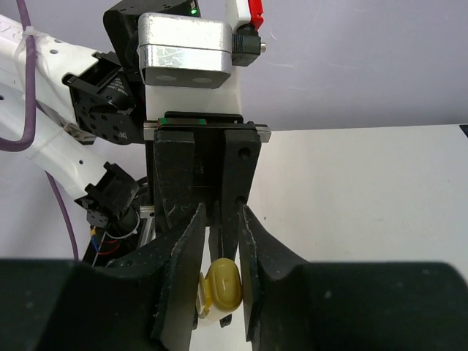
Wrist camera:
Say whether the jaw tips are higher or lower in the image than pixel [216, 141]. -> Lower
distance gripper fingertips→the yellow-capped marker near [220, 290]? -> Approx. 4.1 centimetres
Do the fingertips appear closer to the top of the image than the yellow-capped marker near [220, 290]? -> Yes
